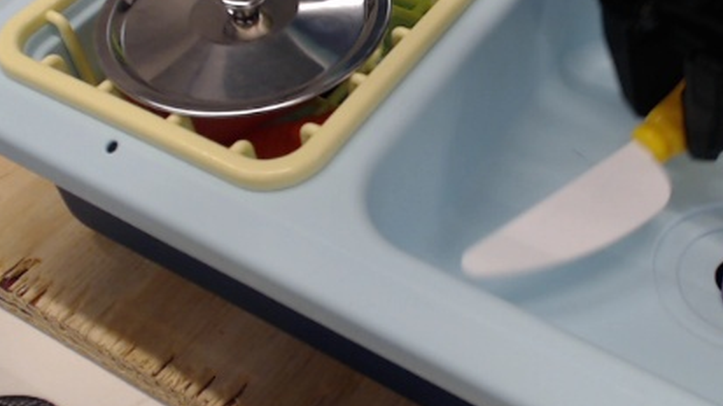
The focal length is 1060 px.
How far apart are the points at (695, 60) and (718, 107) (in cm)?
1.6
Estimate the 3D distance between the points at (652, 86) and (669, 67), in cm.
0.9
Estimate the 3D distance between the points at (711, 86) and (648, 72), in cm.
4.7
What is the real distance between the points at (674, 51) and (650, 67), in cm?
1.1
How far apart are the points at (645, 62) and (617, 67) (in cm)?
1.0
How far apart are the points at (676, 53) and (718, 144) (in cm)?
4.3
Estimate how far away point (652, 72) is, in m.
0.37
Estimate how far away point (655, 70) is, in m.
0.37
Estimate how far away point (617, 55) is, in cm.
36.4
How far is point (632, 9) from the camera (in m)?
0.35
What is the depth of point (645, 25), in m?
0.35
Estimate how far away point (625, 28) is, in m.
0.35
